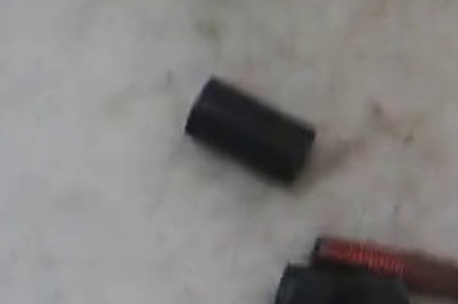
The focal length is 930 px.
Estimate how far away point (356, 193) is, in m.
0.27
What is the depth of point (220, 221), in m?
0.26
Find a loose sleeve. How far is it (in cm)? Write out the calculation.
Position in the image: (248, 131)
Edges: (193, 103), (308, 162)
Span in pixels = √((308 - 193)² + (162 - 103)²) = 129 px
Actual span ≈ 3.5 cm
Distance from the camera = focal length × actual span / span in pixels = 930 × 3.5 / 129 = 25.2 cm
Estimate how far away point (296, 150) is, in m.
0.25
